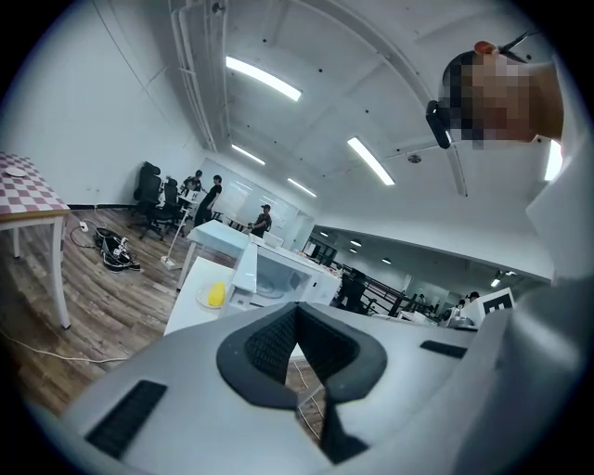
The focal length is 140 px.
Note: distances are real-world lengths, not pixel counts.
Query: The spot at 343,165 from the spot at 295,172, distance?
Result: 2.161m
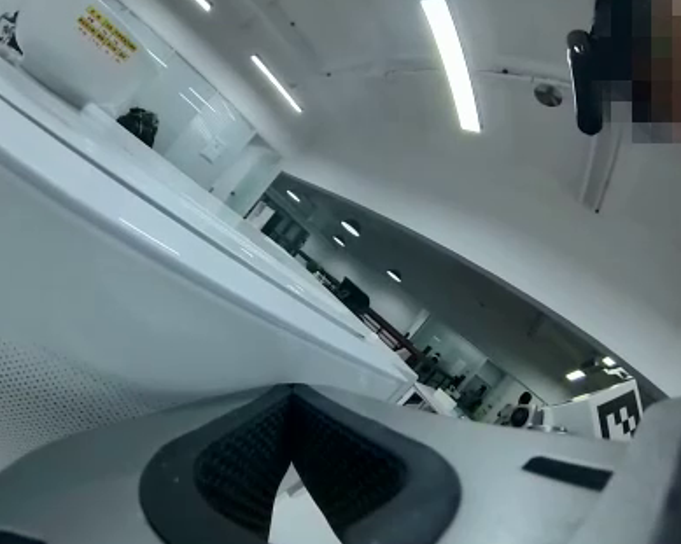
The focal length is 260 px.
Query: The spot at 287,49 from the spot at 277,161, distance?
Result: 2.193m
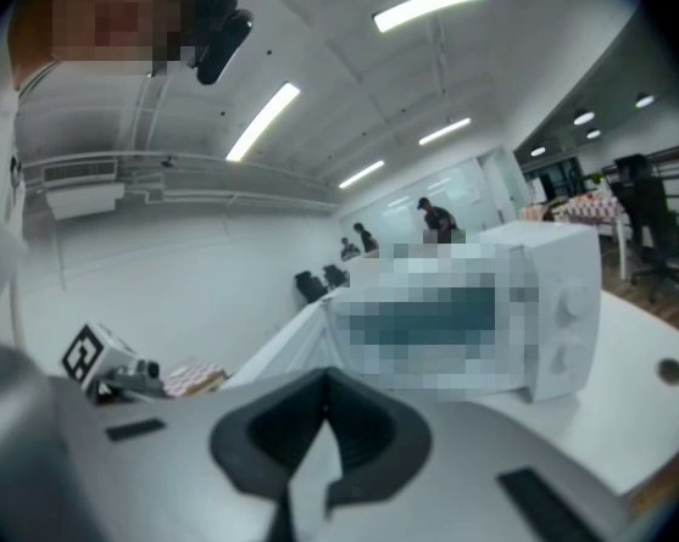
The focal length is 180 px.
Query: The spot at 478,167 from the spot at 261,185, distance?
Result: 5.296m
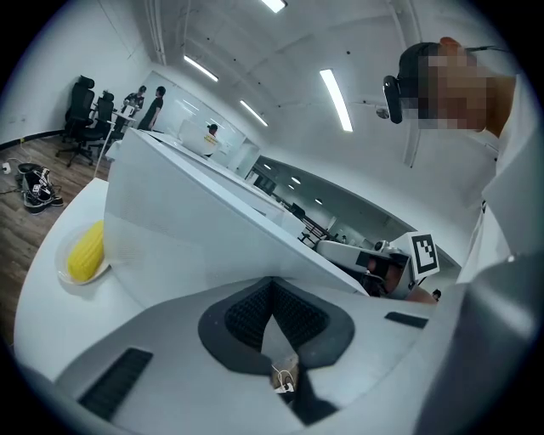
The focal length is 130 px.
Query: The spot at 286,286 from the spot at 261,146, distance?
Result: 6.100m
